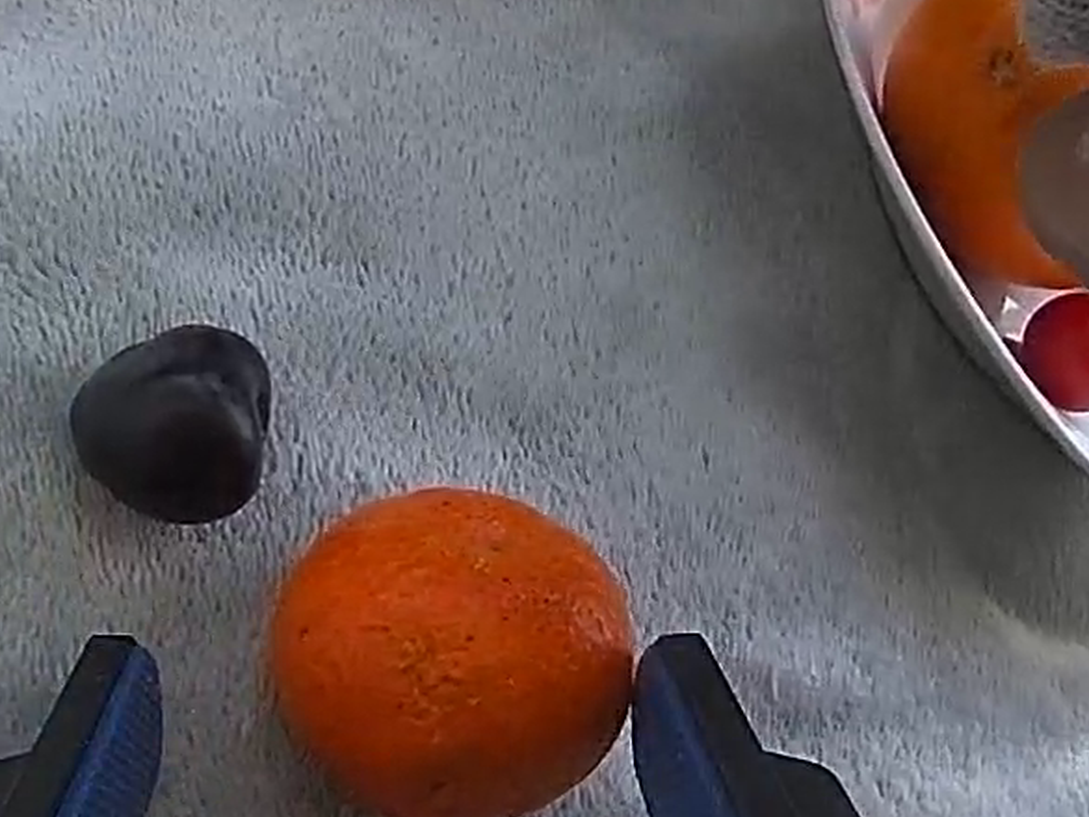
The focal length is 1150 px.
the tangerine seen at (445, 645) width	3.9 cm
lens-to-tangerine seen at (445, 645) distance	11.2 cm
